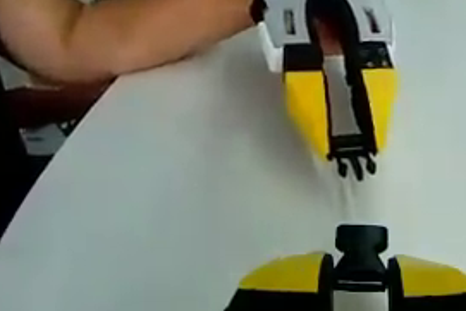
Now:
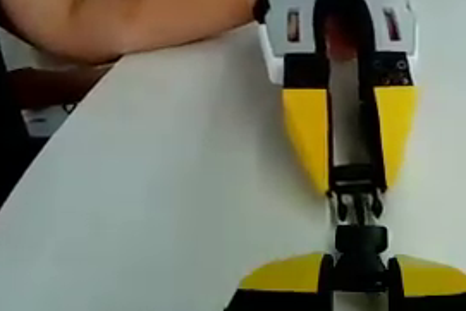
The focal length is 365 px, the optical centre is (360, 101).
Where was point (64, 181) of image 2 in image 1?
[68, 192]
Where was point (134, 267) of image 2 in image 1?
[141, 270]
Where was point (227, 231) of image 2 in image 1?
[228, 234]
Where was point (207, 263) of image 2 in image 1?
[210, 264]
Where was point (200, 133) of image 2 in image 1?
[198, 144]
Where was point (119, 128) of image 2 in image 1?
[119, 141]
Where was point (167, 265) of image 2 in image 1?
[172, 267]
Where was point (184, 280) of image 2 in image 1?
[189, 281]
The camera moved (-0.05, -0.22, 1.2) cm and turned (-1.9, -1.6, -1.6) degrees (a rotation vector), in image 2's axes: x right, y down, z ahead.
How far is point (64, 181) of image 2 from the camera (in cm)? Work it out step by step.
In image 1: (68, 192)
Lens distortion: too large to triangulate
Estimated depth ≈ 15.9 cm
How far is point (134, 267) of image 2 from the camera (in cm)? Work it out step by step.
In image 1: (141, 270)
Lens distortion: too large to triangulate
Estimated depth ≈ 12.1 cm
